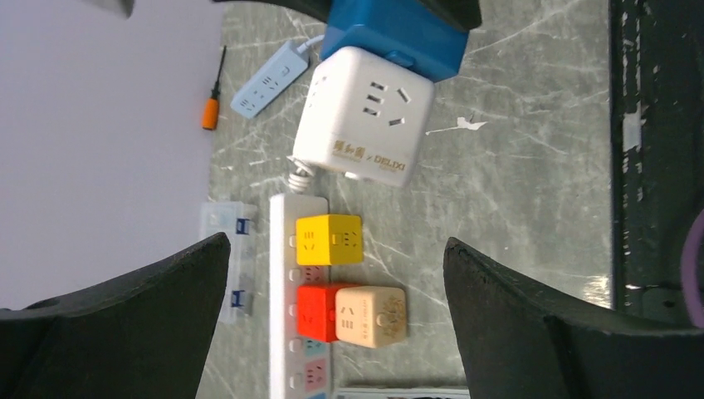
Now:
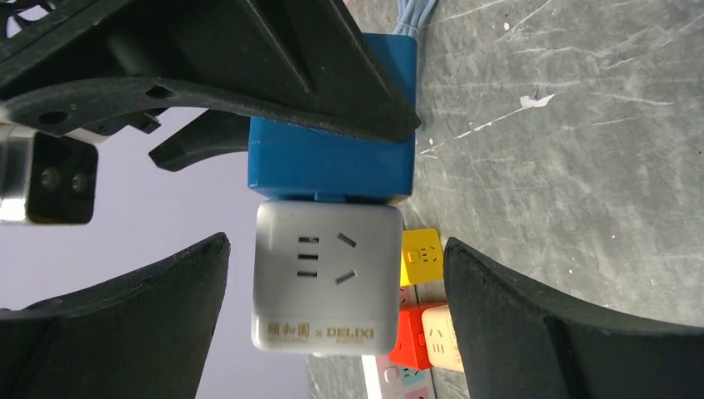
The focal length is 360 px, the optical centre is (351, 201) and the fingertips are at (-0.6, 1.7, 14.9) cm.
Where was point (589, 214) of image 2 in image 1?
[492, 227]
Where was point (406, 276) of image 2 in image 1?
[327, 256]
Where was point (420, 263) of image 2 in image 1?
[341, 246]
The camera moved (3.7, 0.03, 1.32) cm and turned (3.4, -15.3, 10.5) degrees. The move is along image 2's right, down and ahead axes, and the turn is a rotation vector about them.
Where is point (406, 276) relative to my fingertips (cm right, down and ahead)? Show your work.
In image 1: (327, 256)
Lens distortion: small
Without the rotation = (327, 256) rotated by (-3.4, 15.3, -10.5) degrees = (437, 274)
Shift in x = 437 - 406 = 31 px
Pixels from centre = 437 - 351 = 86 px
Depth = (focal length · move right - pixels from centre · move ahead) / shift = (360 · 3.7 - 86 · 1.32) / 31 = (1332 - 113.52) / 31 = 1218.48 / 31 = 39.3 cm
Right of the camera = (x - centre x) · depth / focal length = (406 - 351) · 39.3 / 360 = 6.0 cm
Down from the camera = (y - centre y) · depth / focal length = (276 - 201) · 39.3 / 360 = 8.2 cm
From the fingertips = (right, down, depth) - fingertips = (6.0, 8.2, 39.3) - (-0.6, 1.7, 14.9) = (6.6, 6.5, 24.4) cm
Between the fingers? no
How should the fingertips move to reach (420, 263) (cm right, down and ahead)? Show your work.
In image 1: (341, 246)
Lens distortion: small
Without the rotation = (341, 246) rotated by (-3.4, 15.3, -10.5) degrees = (450, 262)
Shift in x = 450 - 420 = 30 px
Pixels from centre = 450 - 351 = 99 px
Depth = (focal length · move right - pixels from centre · move ahead) / shift = (360 · 3.7 - 99 · 1.32) / 30 = (1332 - 130.68) / 30 = 1201.32 / 30 = 40.0 cm
Right of the camera = (x - centre x) · depth / focal length = (420 - 351) · 40.0 / 360 = 7.7 cm
Down from the camera = (y - centre y) · depth / focal length = (263 - 201) · 40.0 / 360 = 6.9 cm
From the fingertips = (right, down, depth) - fingertips = (7.7, 6.9, 40.0) - (-0.6, 1.7, 14.9) = (8.3, 5.2, 25.1) cm
Between the fingers? no
